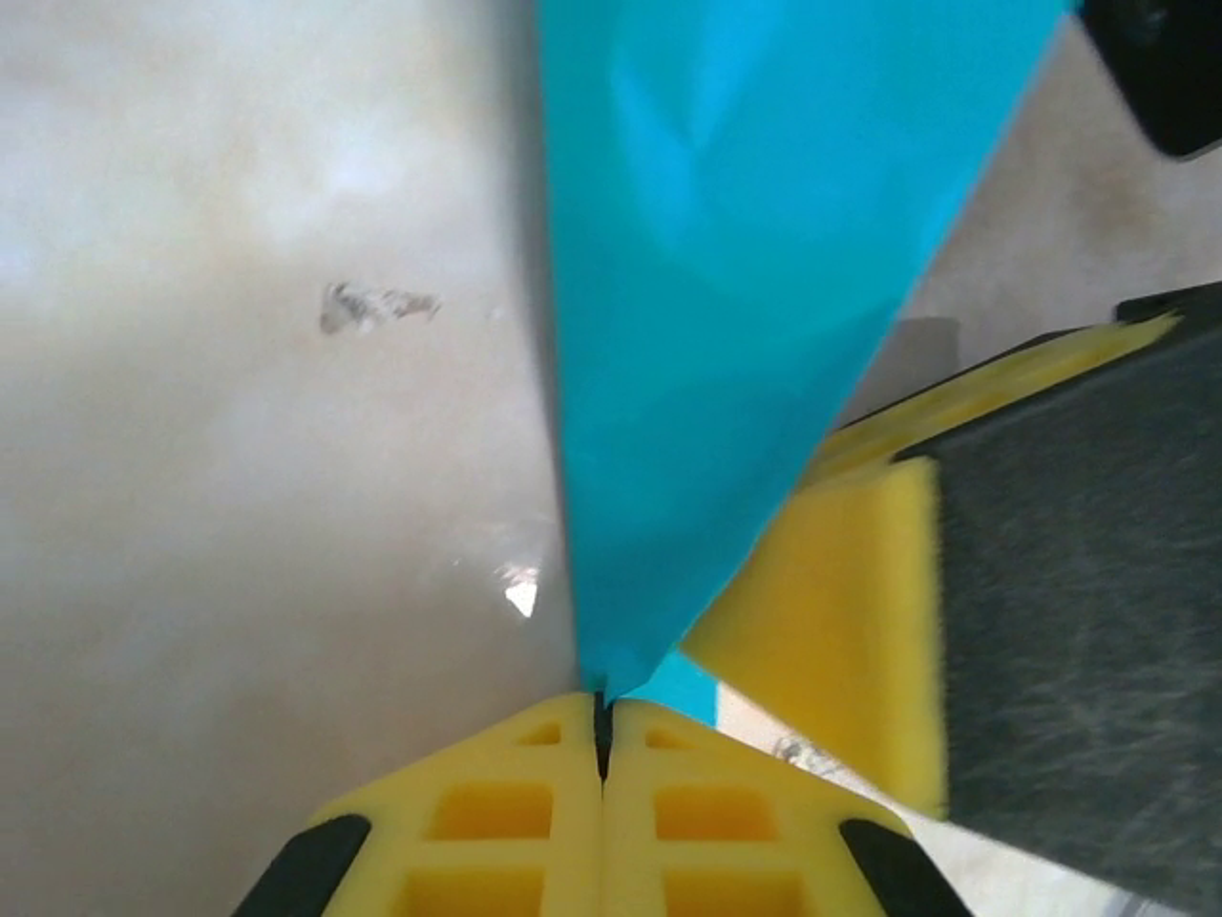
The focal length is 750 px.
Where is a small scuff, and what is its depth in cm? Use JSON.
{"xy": [350, 304], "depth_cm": 8.1}
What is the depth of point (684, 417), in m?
0.090
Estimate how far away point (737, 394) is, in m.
0.089
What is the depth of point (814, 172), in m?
0.087
